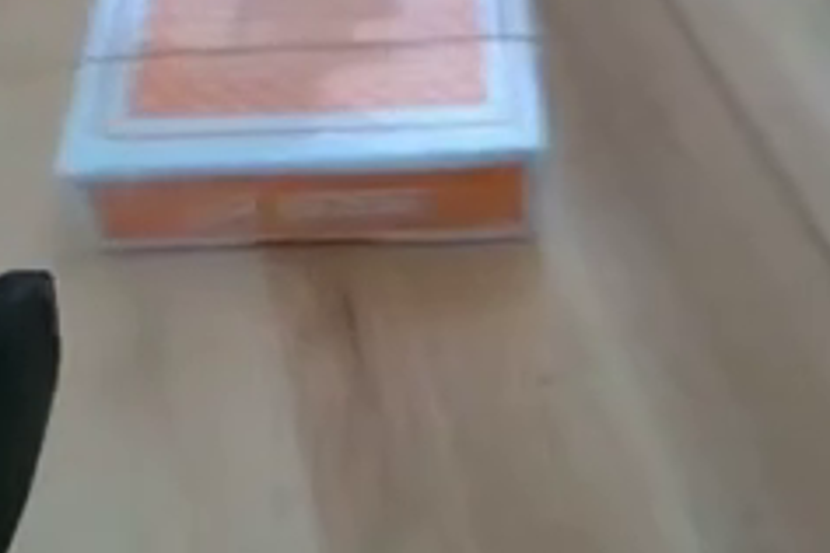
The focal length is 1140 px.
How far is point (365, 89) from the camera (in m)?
0.160
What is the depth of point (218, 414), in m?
0.148
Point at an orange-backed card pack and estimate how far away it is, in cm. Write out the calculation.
Position in the image: (309, 57)
Edge pixels: (93, 27), (527, 9)
Apparent size = √((527 - 93)² + (27 - 9)²) = 434 px
Real size ≈ 6.6 cm
Distance from the camera = focal length × real size / apparent size = 1140 × 6.6 / 434 = 17.3 cm
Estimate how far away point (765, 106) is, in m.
0.178
